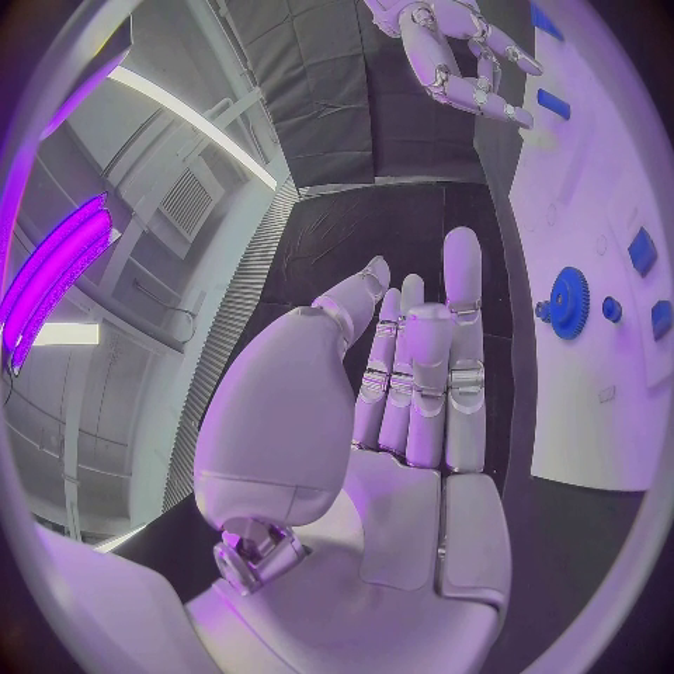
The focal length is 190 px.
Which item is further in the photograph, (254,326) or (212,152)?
(212,152)

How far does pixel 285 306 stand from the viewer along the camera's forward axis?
3.286 feet

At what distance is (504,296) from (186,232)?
7.814ft

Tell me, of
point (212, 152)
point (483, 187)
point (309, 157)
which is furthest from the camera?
point (212, 152)

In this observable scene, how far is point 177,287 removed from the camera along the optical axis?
1.427 metres

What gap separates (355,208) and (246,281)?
845 mm

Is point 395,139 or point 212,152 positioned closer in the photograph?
point 395,139

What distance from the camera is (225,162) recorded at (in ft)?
5.467

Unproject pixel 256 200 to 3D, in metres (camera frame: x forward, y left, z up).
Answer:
(1.633, 0.858, 1.122)

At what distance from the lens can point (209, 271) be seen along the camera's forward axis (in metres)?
1.453

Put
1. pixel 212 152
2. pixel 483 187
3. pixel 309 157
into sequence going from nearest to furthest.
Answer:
pixel 483 187 < pixel 309 157 < pixel 212 152

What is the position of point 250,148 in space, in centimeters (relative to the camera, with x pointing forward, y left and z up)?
(194.3, 123.2, 208.1)

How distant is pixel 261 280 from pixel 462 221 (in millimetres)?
1239

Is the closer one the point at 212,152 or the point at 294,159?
the point at 294,159

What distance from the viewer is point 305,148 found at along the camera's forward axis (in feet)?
3.435

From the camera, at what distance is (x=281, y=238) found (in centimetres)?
122.1

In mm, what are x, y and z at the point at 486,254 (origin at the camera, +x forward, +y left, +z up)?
(733, -709, 324)

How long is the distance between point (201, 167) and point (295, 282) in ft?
5.288

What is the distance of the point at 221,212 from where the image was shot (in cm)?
171.9

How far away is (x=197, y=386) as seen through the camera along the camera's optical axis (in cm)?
107.3

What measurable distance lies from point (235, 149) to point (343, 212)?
3.523ft

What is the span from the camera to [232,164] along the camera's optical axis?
1745 millimetres

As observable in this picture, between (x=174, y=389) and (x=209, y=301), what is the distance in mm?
644
